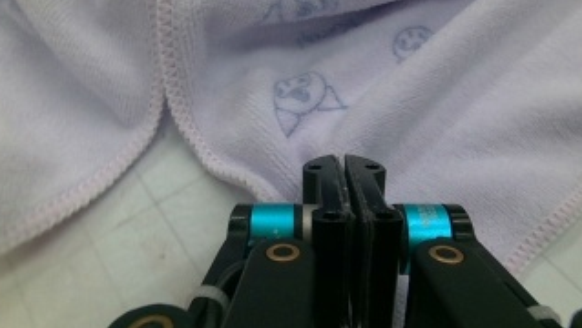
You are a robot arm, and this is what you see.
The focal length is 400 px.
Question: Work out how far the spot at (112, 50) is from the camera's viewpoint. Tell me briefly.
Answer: The spot at (112, 50) appears at a camera distance of 132 millimeters.

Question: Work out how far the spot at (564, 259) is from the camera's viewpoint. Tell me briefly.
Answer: The spot at (564, 259) appears at a camera distance of 103 millimeters.

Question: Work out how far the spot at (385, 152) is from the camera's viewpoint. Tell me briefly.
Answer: The spot at (385, 152) appears at a camera distance of 123 millimeters.

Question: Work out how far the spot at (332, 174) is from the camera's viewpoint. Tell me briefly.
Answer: The spot at (332, 174) appears at a camera distance of 95 millimeters.

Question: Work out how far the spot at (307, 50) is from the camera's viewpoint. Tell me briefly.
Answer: The spot at (307, 50) appears at a camera distance of 142 millimeters.

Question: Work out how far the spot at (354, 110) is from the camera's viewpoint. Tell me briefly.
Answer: The spot at (354, 110) appears at a camera distance of 123 millimeters.

